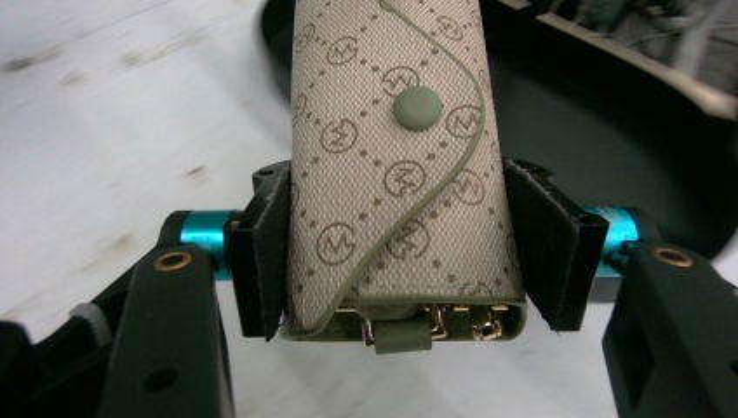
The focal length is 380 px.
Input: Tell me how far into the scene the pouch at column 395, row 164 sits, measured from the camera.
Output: About 9.0 cm.
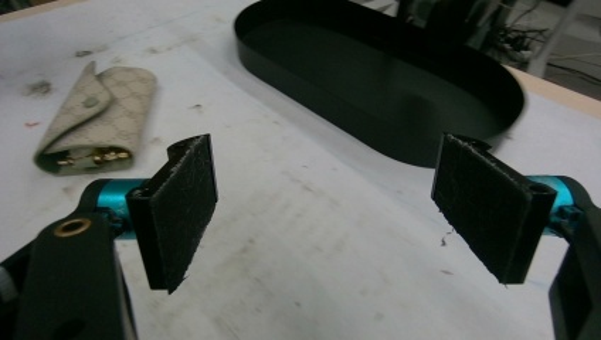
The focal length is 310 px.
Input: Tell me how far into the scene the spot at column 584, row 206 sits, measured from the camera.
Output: About 7.6 cm.
